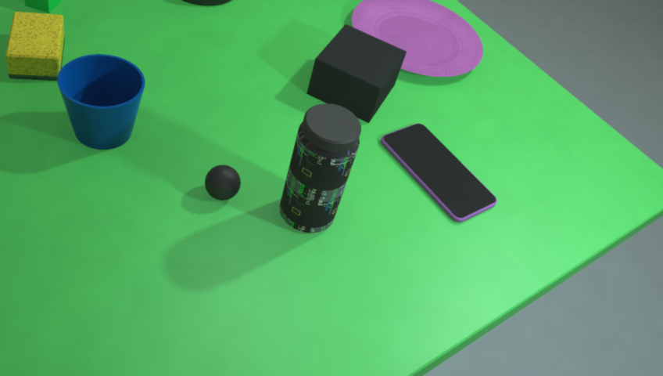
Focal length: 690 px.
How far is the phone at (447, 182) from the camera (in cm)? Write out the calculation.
Actual span ≈ 15.6 cm
Edges: (396, 131), (478, 213)
Apparent span = √((478 - 396)² + (213 - 131)²) = 116 px
Distance from the camera = focal length × actual span / apparent span = 690 × 15.6 / 116 = 92.8 cm
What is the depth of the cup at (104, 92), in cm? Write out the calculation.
Actual span ≈ 10.6 cm
Edges: (92, 55), (122, 144)
Apparent span = √((122 - 92)² + (144 - 55)²) = 94 px
Distance from the camera = focal length × actual span / apparent span = 690 × 10.6 / 94 = 77.8 cm
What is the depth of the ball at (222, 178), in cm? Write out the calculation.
Actual span ≈ 3.9 cm
Edges: (222, 164), (222, 200)
Apparent span = 200 - 164 = 36 px
Distance from the camera = focal length × actual span / apparent span = 690 × 3.9 / 36 = 74.8 cm
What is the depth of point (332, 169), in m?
0.700
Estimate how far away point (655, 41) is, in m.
2.557
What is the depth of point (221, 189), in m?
0.758
